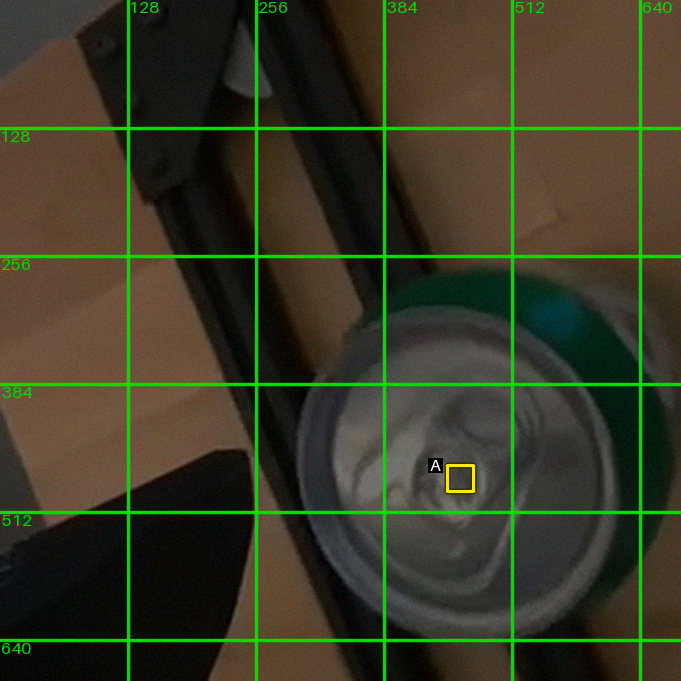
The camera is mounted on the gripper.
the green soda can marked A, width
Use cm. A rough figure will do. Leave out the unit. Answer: 7
